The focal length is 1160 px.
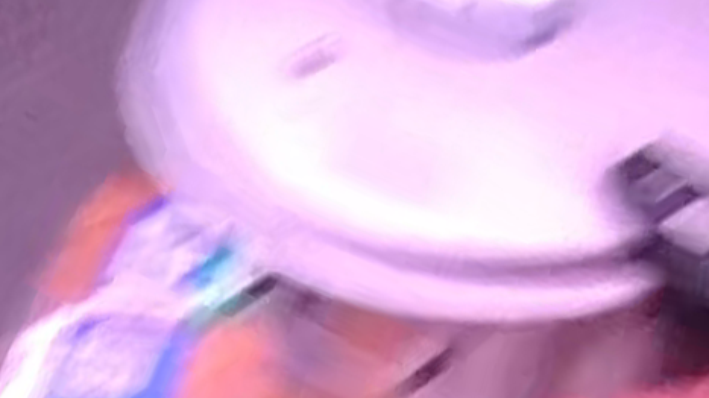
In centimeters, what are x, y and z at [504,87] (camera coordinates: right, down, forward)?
(7.4, -5.5, 56.7)

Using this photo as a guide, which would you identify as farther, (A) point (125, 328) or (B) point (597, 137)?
(A) point (125, 328)

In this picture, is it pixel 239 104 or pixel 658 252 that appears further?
pixel 239 104

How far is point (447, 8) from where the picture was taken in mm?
581

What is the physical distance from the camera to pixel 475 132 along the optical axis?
0.563 meters

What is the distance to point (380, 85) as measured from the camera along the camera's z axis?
1.836ft

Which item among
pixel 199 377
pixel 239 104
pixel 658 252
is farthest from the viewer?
pixel 199 377

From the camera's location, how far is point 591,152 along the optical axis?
56.5cm

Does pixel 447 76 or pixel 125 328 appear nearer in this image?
pixel 447 76

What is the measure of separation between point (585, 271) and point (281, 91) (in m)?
0.169

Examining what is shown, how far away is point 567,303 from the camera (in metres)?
0.498

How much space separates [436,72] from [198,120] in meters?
0.116

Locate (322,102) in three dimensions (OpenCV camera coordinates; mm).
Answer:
(-15, -46, 560)

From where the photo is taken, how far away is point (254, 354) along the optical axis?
86.5 centimetres

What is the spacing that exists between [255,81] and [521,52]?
132 mm

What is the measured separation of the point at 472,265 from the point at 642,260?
0.073m

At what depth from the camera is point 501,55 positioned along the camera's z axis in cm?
57.1

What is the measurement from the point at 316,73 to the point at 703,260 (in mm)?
201

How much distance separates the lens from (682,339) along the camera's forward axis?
1.637 ft

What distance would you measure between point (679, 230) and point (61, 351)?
21.88 inches

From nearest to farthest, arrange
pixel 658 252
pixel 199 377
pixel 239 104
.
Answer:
pixel 658 252
pixel 239 104
pixel 199 377

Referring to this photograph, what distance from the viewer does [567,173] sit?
0.564m

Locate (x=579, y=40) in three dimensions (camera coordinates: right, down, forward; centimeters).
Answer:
(11.4, -8.0, 57.8)
